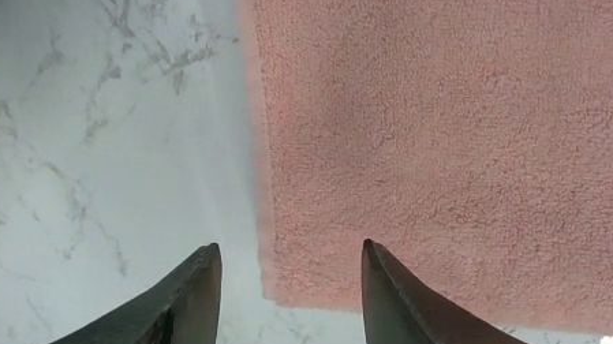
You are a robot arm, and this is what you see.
Input: Say whether the towel located at (485, 40) is left of the gripper.
Output: no
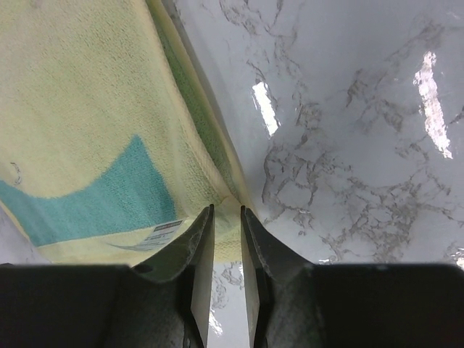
Input: Say whether the towel located at (117, 152) is left of the gripper.
Output: yes
